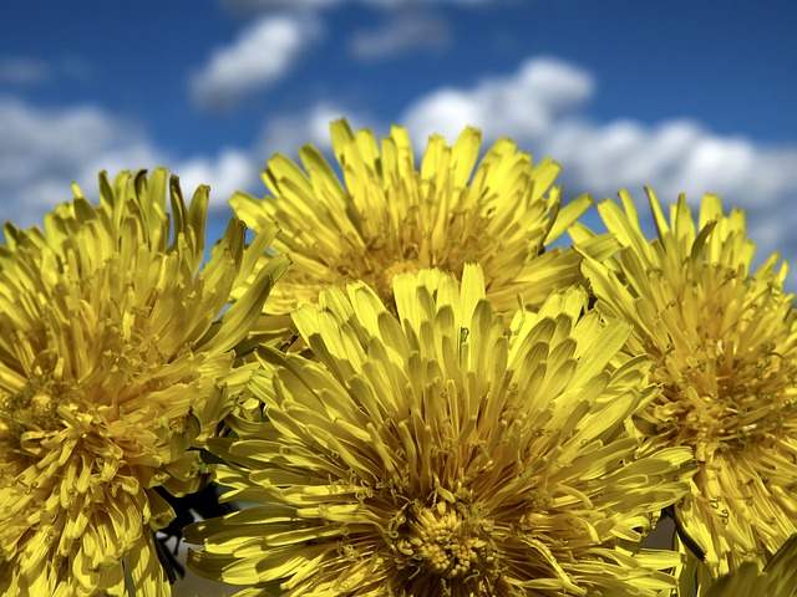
Can you estimate how far the flower center at pixel (442, 542) is from the yellow flower at pixel (415, 218)?
A: 1.3 cm
B: 1.9 cm
C: 2.8 cm
D: 4.2 cm
-> D
What distance is the flower center at pixel (442, 542) from the camera at?
A: 10.2 cm
B: 5.4 cm
-> A
how about the yellow flower at pixel (415, 218), is it farther than 5 cm from the camera
A: Yes
B: No
-> A
